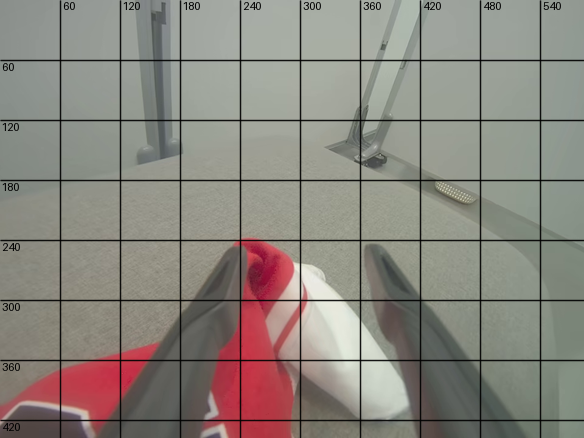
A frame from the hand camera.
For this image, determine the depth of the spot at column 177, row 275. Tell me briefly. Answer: Its depth is about 23.7 centimeters.
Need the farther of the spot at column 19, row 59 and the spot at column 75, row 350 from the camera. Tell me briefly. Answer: The spot at column 19, row 59, by depth.
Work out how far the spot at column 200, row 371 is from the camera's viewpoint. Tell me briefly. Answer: Close to 6.6 centimeters.
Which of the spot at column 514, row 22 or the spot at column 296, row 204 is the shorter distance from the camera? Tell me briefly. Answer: That would be the spot at column 296, row 204.
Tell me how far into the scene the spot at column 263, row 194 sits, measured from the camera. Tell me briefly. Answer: The spot at column 263, row 194 sits about 37.9 centimeters away.
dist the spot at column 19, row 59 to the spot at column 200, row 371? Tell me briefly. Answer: Roughly 62.4 centimeters in a straight line.
